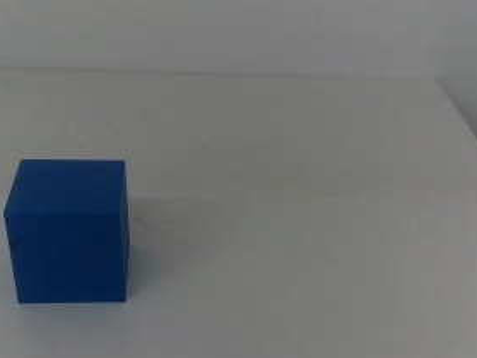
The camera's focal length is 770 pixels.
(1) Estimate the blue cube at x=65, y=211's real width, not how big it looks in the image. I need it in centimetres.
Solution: approx. 5.4 centimetres
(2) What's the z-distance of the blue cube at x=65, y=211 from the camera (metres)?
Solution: approx. 0.352 metres
